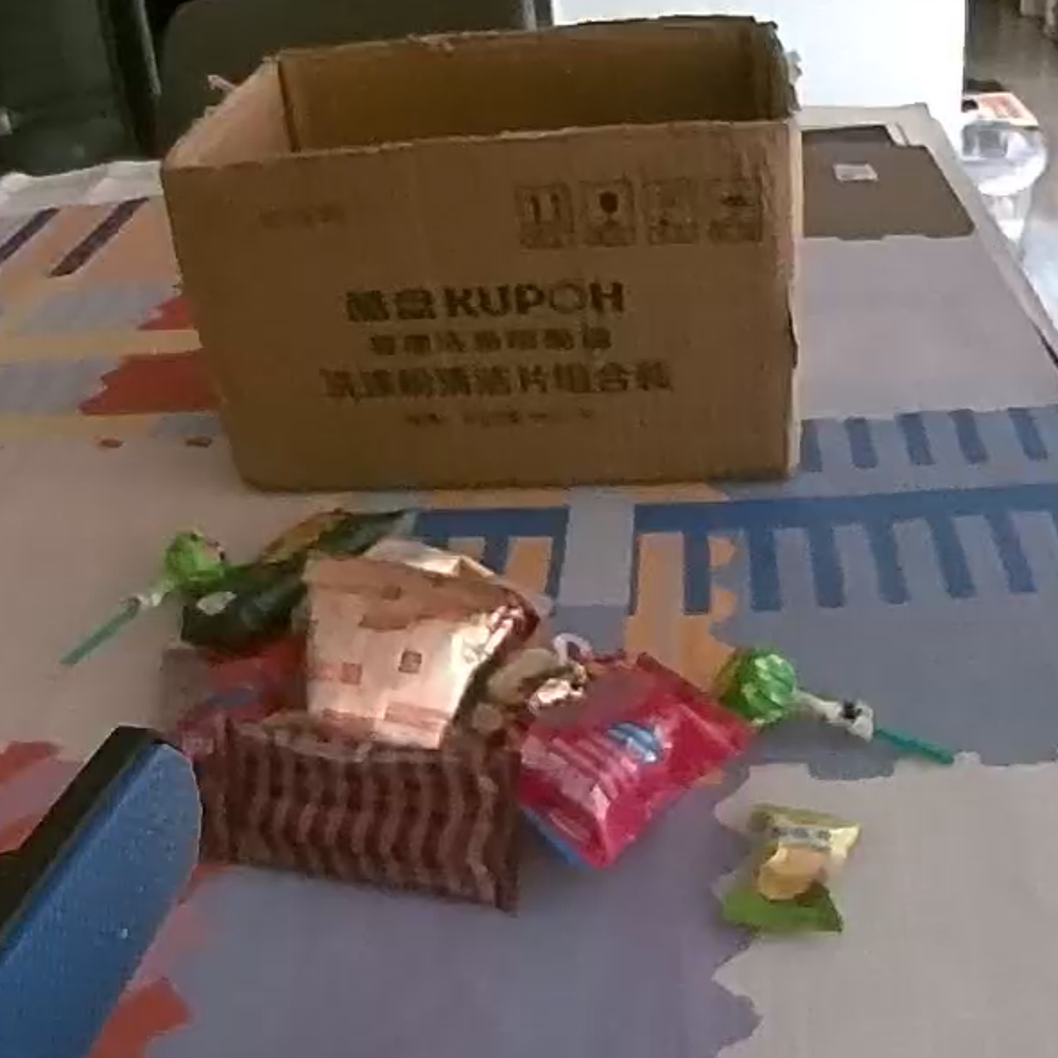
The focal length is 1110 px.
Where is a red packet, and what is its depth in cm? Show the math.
Position in the image: (626, 757)
Endpoints: (573, 699), (667, 809)
Size in the image = sqrt((667 - 573)^2 + (809 - 699)^2) = 145 px
Physical size: about 4.1 cm
Depth = focal length * physical size / size in the image = 1110 * 4.1 / 145 = 31.4 cm
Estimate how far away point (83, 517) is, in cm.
44.0
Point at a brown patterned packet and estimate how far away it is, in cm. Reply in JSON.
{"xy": [366, 806], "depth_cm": 28.4}
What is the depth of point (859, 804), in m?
0.301
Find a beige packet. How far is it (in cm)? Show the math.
Position in the image: (393, 653)
Endpoints: (306, 622), (491, 664)
Size in the image = sqrt((491 - 306)^2 + (664 - 622)^2) = 190 px
Physical size: about 5.7 cm
Depth = focal length * physical size / size in the image = 1110 * 5.7 / 190 = 33.3 cm
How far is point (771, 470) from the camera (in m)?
0.429
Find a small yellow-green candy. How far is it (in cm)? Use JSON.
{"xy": [789, 865], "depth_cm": 27.0}
